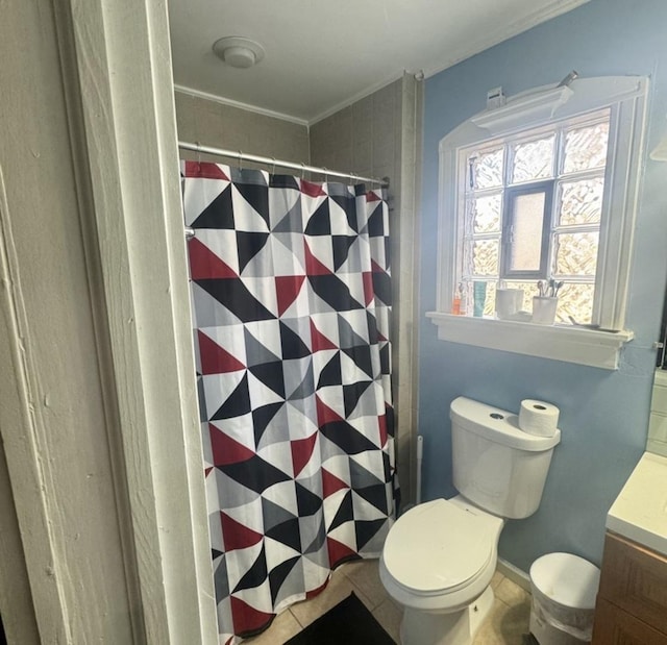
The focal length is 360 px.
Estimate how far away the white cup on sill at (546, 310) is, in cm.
141.0
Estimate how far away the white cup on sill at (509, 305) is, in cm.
152.8
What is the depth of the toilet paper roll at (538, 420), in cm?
139.2
